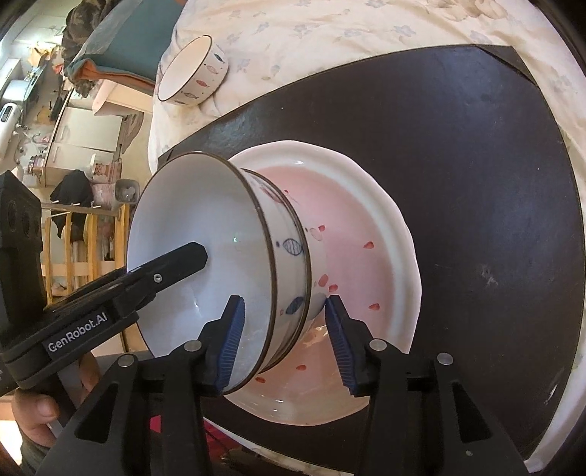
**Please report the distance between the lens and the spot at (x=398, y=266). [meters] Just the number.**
0.11

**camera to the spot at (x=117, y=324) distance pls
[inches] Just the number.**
3

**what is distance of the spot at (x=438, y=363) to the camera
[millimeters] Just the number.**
62

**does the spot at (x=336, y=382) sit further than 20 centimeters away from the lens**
no

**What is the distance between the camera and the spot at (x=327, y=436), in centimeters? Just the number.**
16

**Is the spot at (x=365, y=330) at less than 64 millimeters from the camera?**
no

